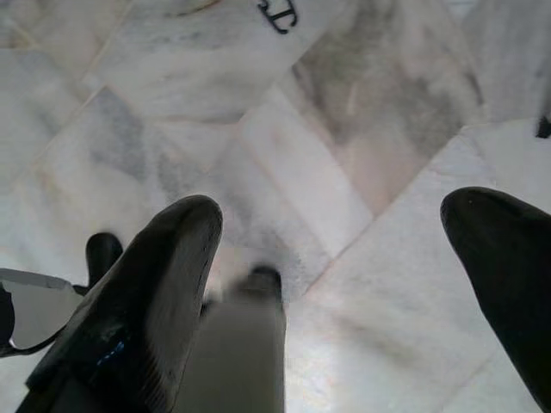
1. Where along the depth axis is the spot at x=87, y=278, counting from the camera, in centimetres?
Roughly 63.0 centimetres.
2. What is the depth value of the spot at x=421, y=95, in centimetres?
Somewhere near 63.0 centimetres.
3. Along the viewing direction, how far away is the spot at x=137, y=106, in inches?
It's about 25.4 inches away.
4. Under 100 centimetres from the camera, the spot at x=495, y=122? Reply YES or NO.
YES.
